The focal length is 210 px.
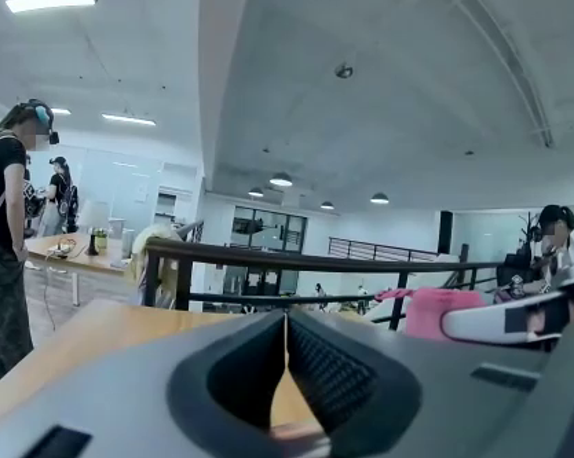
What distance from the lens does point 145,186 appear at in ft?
14.698

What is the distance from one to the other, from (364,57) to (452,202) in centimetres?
446.9

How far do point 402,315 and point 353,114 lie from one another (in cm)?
356.7

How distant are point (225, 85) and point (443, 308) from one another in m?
1.798

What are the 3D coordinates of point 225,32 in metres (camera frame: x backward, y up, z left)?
(-0.822, 1.082, 0.342)

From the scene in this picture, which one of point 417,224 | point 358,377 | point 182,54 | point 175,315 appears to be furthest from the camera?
point 417,224

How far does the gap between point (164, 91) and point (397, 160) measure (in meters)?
5.823

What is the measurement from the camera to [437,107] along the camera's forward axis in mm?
2766

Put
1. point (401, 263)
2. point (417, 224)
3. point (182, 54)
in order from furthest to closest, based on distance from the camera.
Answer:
point (417, 224) > point (182, 54) > point (401, 263)

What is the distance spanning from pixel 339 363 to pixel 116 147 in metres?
6.262

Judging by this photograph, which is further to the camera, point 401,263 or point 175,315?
point 401,263

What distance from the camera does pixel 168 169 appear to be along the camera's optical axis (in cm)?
483.1

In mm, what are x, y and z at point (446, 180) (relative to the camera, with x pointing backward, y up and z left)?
(-4517, 1160, -4151)

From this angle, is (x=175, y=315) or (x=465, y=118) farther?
(x=465, y=118)

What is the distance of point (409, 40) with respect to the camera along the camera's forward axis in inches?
67.74

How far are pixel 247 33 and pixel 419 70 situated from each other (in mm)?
2446

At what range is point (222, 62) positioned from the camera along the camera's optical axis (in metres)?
1.080

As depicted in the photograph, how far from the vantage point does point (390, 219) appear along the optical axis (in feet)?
20.957

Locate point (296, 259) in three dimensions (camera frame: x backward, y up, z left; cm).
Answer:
(-106.0, -15.6, -5.0)

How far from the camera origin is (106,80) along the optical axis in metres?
2.850

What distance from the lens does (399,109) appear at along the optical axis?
305.3cm

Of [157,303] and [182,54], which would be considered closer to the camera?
[157,303]

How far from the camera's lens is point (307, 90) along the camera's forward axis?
118.91 inches
